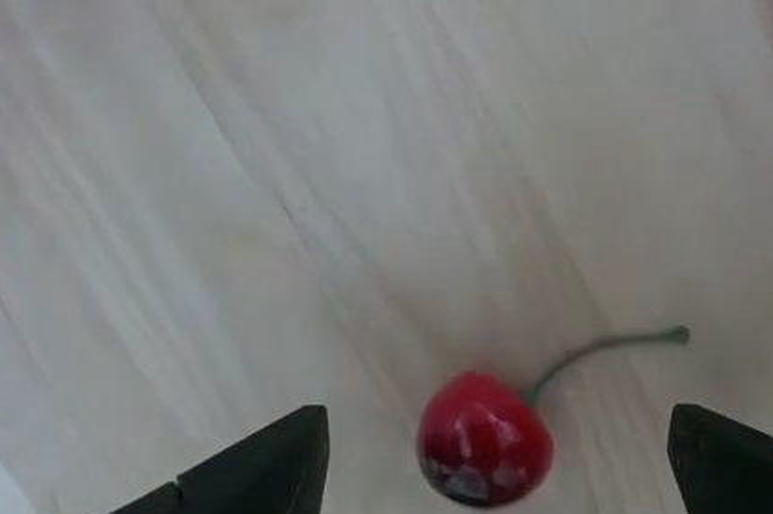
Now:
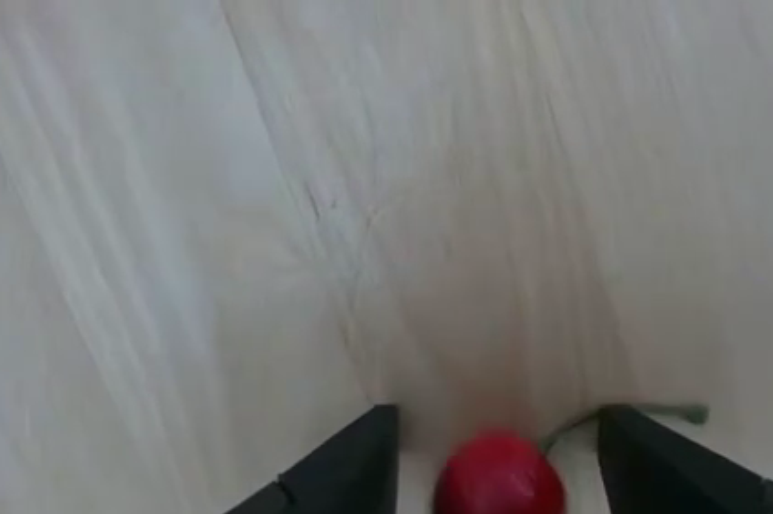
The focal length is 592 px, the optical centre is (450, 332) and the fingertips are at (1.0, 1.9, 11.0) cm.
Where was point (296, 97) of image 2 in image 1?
[254, 123]
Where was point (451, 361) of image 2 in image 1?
[433, 327]
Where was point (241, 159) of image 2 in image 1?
[222, 185]
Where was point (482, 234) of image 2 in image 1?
[436, 211]
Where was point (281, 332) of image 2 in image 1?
[284, 325]
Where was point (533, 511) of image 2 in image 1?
[517, 447]
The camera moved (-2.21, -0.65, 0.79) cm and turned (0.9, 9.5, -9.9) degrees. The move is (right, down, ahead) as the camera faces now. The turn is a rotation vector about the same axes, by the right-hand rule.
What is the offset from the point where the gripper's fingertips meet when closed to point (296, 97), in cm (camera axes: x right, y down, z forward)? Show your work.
In image 1: (254, 123)
Lens distortion: small
With the camera's turn undone = (254, 123) rotated by (-0.9, -9.5, 9.9) degrees = (182, 79)
Shift in x = 182 - 296 = -114 px
Pixels from centre = 182 - 450 = -268 px
Depth = (focal length * move right - pixels from centre * move ahead) / shift = (592 * (-2.21) - (-268) * 0.79) / (-114) = (-1308.32 - (-211.72)) / (-114) = -1096.6 / (-114) = 9.6 cm
Right of the camera = (x - centre x) * depth / focal length = (296 - 450) * 9.6 / 592 = -2.5 cm
Down from the camera = (y - centre y) * depth / focal length = (97 - 332) * 9.6 / 592 = -3.8 cm
Offset = (right, down, depth) - fingertips = (-2.5, -3.8, 9.6) - (1.0, 1.9, 11.0) = (-3.5, -5.7, -1.4) cm
If I closed now, would that point be between the fingertips? no
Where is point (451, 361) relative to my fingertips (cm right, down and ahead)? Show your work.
In image 1: (433, 327)
Lens distortion: small
With the camera's turn undone = (433, 327) rotated by (-0.9, -9.5, 9.9) degrees = (334, 325)
Shift in x = 334 - 451 = -117 px
Pixels from centre = 334 - 450 = -116 px
Depth = (focal length * move right - pixels from centre * move ahead) / shift = (592 * (-2.21) - (-116) * 0.79) / (-117) = (-1308.32 - (-91.64)) / (-117) = -1216.68 / (-117) = 10.4 cm
Right of the camera = (x - centre x) * depth / focal length = (451 - 450) * 10.4 / 592 = 0.0 cm
Down from the camera = (y - centre y) * depth / focal length = (361 - 332) * 10.4 / 592 = 0.5 cm
Offset = (right, down, depth) - fingertips = (0.0, 0.5, 10.4) - (1.0, 1.9, 11.0) = (-1.0, -1.4, -0.6) cm
If I closed now, would that point be between the fingertips? maybe
